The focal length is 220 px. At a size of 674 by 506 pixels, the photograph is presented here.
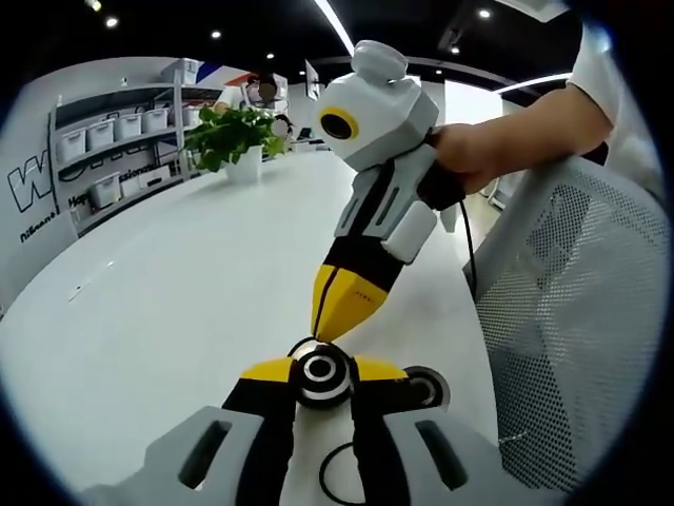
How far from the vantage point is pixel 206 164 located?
636 millimetres

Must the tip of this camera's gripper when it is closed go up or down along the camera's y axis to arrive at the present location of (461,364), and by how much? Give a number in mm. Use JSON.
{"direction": "down", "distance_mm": 23}

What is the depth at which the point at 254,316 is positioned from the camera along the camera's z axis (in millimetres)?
187

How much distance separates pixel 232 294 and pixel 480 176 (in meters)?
0.258

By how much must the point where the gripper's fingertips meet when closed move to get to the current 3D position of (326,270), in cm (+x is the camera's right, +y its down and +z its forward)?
(-0.8, -5.0, 3.4)

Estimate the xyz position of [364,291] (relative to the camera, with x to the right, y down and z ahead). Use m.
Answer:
(0.017, 0.018, 0.116)

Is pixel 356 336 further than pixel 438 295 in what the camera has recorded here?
No

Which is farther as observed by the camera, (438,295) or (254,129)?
(254,129)

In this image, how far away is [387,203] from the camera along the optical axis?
124 mm

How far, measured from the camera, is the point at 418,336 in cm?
16.3

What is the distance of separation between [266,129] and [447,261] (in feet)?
2.270

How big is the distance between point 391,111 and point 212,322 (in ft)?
0.707

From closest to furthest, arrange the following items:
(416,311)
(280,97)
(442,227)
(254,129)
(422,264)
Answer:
(416,311) < (422,264) < (442,227) < (254,129) < (280,97)

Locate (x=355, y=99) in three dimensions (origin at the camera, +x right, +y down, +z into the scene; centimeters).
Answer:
(1.3, -9.2, 10.6)

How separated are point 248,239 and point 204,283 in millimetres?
109

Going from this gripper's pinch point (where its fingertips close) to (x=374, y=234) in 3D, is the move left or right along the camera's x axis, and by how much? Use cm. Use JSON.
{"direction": "right", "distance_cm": 1.9}

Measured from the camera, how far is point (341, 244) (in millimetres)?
154

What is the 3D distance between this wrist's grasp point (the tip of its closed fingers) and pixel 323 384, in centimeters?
1.7

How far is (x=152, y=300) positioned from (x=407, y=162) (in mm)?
290

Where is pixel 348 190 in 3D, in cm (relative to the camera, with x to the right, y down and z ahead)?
(3.8, -17.1, 55.1)

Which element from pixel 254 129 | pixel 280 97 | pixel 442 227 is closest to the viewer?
pixel 442 227

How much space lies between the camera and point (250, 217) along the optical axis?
15.88 inches

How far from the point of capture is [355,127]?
0.122 metres

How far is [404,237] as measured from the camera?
110mm

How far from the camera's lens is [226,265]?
10.29 inches

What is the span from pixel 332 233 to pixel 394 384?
0.266 m

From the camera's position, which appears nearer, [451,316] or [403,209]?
[403,209]
